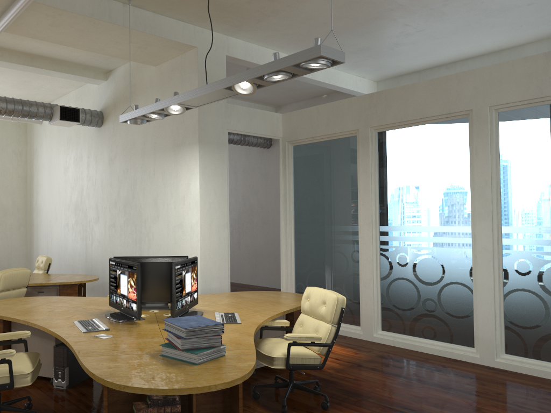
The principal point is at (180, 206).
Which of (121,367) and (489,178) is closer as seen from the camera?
(121,367)

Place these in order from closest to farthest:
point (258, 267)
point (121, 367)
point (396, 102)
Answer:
point (121, 367) < point (396, 102) < point (258, 267)

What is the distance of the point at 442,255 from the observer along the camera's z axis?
19.3 ft

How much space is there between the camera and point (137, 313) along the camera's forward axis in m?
4.27

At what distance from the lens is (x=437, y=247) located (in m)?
5.93

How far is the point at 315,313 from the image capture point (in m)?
4.45

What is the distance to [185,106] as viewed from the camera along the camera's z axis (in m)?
5.05

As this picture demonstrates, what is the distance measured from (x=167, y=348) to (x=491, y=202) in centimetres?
430

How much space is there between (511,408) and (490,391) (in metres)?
0.44

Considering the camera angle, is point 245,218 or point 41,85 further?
point 245,218

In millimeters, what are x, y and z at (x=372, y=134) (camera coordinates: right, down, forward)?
(2654, -991, 6580)

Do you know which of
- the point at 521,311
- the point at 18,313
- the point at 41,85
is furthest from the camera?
the point at 41,85

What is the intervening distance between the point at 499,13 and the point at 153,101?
16.3 ft

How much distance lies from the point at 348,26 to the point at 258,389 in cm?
514

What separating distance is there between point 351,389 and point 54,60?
673cm

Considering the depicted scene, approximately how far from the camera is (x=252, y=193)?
40.5 ft

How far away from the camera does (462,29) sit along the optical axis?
6975 mm

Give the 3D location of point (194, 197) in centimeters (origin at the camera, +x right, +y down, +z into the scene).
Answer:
(20, -13, 680)

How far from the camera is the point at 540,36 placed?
23.8 feet

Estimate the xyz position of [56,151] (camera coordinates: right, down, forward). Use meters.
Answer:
(-2.77, -1.23, 10.72)

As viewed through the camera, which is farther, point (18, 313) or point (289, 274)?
point (289, 274)

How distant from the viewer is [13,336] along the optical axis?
4237mm

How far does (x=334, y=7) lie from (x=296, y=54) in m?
3.09
